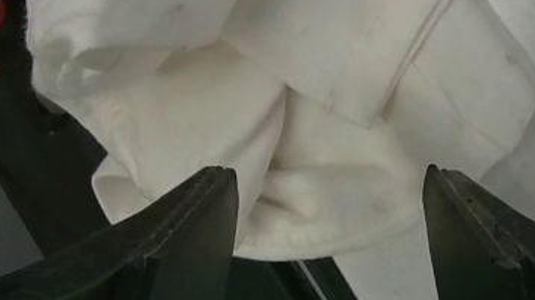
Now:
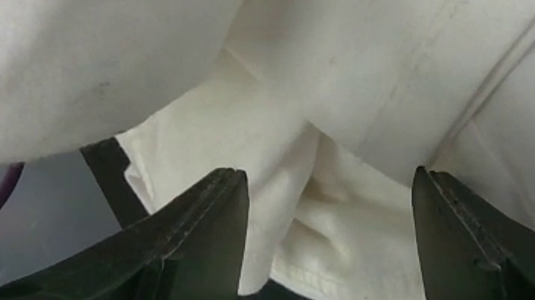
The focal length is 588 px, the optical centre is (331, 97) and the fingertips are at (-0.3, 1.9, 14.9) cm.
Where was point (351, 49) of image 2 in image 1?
[319, 22]
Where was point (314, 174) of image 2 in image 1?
[282, 136]
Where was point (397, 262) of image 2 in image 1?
[357, 200]
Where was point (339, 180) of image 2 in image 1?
[302, 144]
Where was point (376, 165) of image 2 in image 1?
[339, 112]
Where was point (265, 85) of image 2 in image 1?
[249, 58]
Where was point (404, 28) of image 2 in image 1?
[359, 1]
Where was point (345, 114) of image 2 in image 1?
[315, 73]
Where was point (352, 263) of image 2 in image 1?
[319, 209]
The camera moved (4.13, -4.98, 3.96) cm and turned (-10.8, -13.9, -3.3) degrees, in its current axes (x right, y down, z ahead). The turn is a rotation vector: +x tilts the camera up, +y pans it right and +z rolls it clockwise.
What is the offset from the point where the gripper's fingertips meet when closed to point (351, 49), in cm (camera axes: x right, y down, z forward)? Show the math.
Match in image 1: (319, 22)
Lens distortion: small
Corrected for the turn = (319, 22) rotated by (10.8, 13.9, 3.3) degrees = (475, -95)
Shift in y = -95 − 49 = -144 px
Pixels from centre = -95 − 97 = -192 px
Depth = (focal length × move down − pixels from centre × move ahead) / shift = (588 × (-4.98) − (-192) × 3.96) / (-144) = (-2928.24 − (-760.32)) / (-144) = -2167.92 / (-144) = 15.1 cm
Right of the camera = (x − centre x) × depth / focal length = (351 − 331) × 15.1 / 588 = 0.5 cm
Down from the camera = (y − centre y) × depth / focal length = (49 − 97) × 15.1 / 588 = -1.2 cm
Offset = (right, down, depth) − fingertips = (0.5, -1.2, 15.1) − (-0.3, 1.9, 14.9) = (0.8, -3.1, 0.2) cm
Between the fingers? no
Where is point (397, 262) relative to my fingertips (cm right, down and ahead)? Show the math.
Match in image 1: (357, 200)
Lens distortion: small
Corrected for the turn = (357, 200) rotated by (10.8, 13.9, 3.3) degrees = (500, 95)
Shift in y = 95 − 262 = -167 px
Pixels from centre = 95 − 97 = -2 px
Depth = (focal length × move down − pixels from centre × move ahead) / shift = (588 × (-4.98) − (-2) × 3.96) / (-167) = (-2928.24 − (-7.92)) / (-167) = -2920.32 / (-167) = 17.5 cm
Right of the camera = (x − centre x) × depth / focal length = (397 − 331) × 17.5 / 588 = 2.0 cm
Down from the camera = (y − centre y) × depth / focal length = (262 − 97) × 17.5 / 588 = 4.9 cm
Offset = (right, down, depth) − fingertips = (2.0, 4.9, 17.5) − (-0.3, 1.9, 14.9) = (2.3, 3.0, 2.6) cm
Between the fingers? no
